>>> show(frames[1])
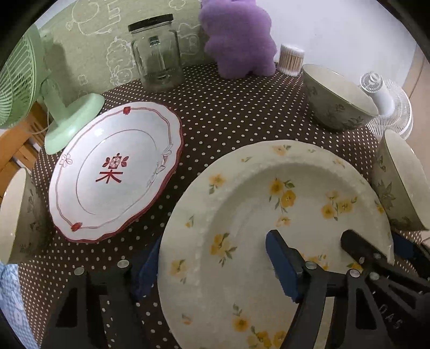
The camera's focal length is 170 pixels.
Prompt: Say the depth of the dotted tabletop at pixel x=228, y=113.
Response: Approx. 202 millimetres

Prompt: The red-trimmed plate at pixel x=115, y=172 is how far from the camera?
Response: Approx. 155 millimetres

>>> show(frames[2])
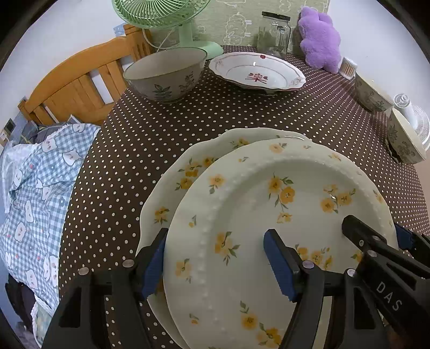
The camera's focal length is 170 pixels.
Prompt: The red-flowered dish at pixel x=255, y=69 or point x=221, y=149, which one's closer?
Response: Point x=221, y=149

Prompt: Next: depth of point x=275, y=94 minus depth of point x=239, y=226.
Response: Approx. 111 millimetres

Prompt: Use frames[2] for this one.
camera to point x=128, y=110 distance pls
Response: Approx. 228 millimetres

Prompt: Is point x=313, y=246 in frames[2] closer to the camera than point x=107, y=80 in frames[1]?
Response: Yes

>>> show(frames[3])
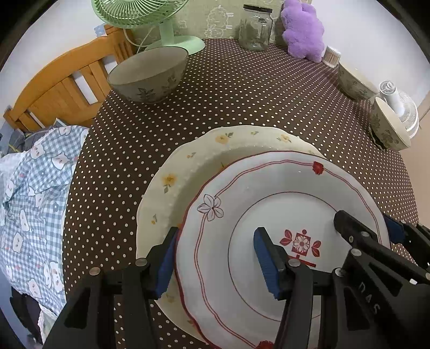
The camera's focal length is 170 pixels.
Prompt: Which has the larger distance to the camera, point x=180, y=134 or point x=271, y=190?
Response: Point x=180, y=134

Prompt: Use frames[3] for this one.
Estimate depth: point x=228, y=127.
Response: Approx. 155 millimetres

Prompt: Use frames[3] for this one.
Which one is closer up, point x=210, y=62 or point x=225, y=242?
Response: Point x=225, y=242

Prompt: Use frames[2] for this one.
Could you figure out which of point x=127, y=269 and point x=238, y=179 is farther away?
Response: Point x=238, y=179

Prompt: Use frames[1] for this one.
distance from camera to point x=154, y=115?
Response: Approx. 163 millimetres

